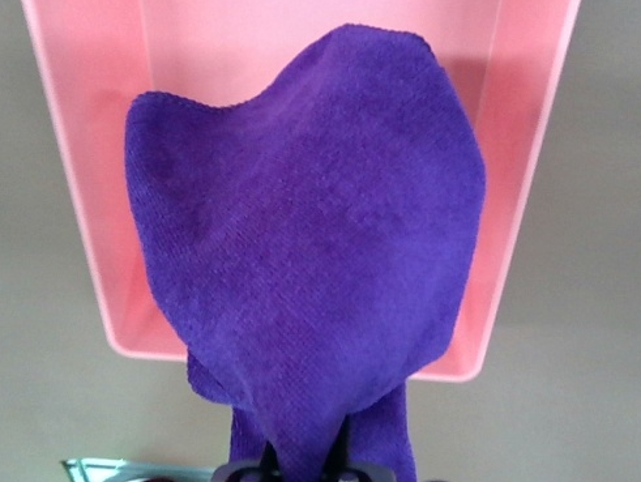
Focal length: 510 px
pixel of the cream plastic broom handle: can't see any cream plastic broom handle
tray pixel: (98, 204)
range offset the spot at pixel (302, 71) behind the cloth at (307, 271): 42 millimeters
